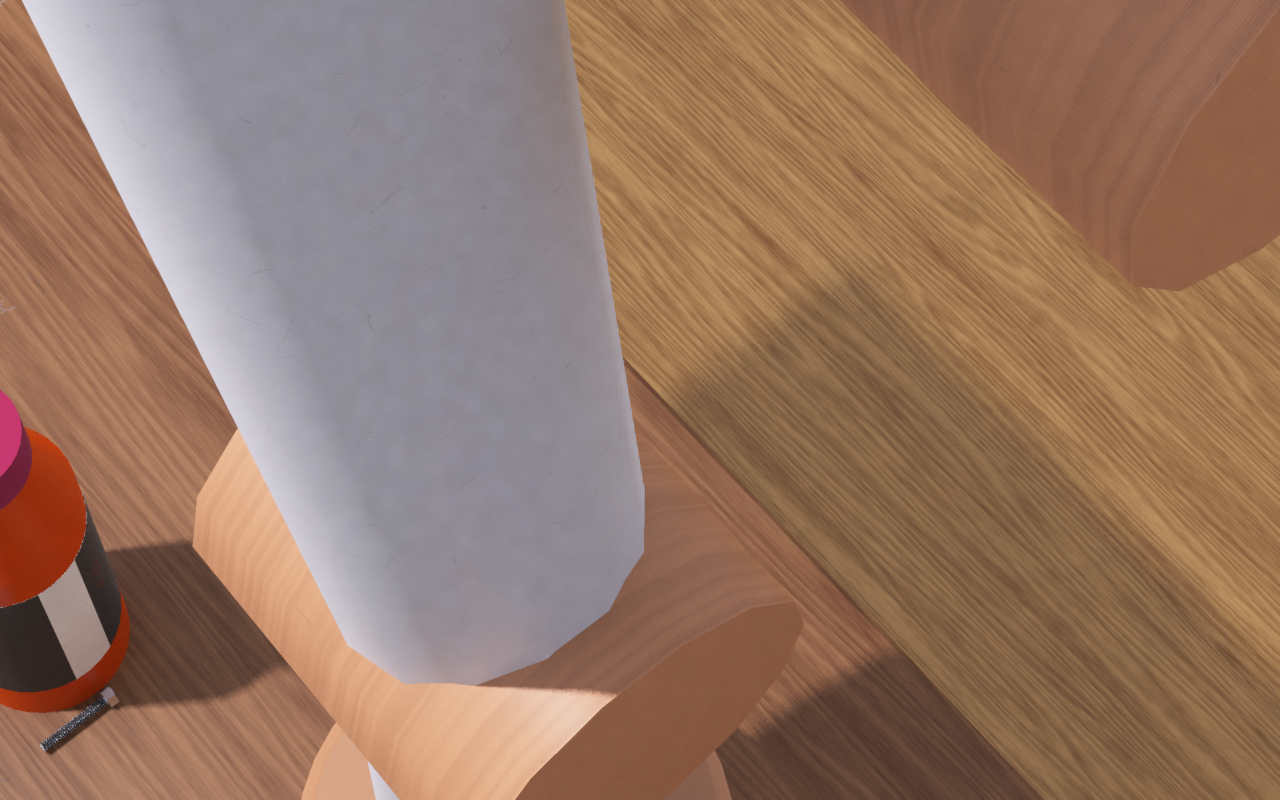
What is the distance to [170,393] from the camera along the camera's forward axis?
2.476ft

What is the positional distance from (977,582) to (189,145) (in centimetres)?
143.0

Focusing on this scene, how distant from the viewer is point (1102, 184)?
30.6cm

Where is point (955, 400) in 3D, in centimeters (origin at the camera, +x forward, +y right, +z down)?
(176.6, 20.2, 0.0)

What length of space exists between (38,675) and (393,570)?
28.0cm

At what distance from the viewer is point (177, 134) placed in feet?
1.007

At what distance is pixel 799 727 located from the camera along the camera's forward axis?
71.4cm

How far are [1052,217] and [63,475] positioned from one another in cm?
125.8

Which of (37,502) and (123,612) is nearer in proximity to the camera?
(37,502)

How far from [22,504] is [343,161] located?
340 millimetres

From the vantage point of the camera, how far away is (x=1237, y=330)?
179.2 cm

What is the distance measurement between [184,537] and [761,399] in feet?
3.439

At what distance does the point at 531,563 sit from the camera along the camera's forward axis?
1.451ft

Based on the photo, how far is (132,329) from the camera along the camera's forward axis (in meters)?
0.763

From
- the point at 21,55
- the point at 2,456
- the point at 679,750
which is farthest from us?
the point at 21,55

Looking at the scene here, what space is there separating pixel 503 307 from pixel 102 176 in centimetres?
44.6

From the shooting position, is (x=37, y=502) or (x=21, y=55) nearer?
(x=37, y=502)

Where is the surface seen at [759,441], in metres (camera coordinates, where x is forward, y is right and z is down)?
(1.750, 0.076, 0.026)

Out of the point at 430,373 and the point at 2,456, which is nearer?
the point at 430,373

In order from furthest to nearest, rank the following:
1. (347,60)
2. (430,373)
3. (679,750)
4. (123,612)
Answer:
(123,612)
(679,750)
(430,373)
(347,60)

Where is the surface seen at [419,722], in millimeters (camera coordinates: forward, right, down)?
(495, -40, 58)

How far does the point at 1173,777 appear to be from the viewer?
165.3 centimetres

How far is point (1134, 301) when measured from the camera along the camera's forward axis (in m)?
1.801
